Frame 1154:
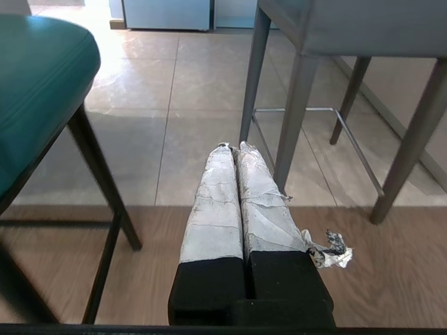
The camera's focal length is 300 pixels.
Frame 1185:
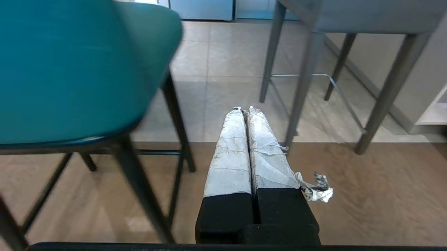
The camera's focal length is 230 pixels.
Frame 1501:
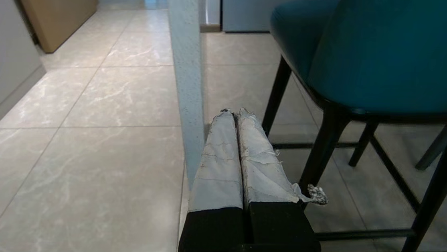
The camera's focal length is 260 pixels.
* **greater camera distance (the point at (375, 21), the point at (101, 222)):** the point at (101, 222)
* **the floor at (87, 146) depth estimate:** 115 centimetres
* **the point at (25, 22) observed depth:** 181 centimetres
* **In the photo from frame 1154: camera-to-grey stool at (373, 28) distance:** 62 centimetres
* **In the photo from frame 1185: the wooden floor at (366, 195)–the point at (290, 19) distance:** 224 centimetres
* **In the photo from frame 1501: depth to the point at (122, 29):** 227 centimetres
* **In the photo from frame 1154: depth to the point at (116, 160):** 119 centimetres
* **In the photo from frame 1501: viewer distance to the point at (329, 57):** 41 centimetres
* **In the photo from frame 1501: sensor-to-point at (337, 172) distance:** 108 centimetres
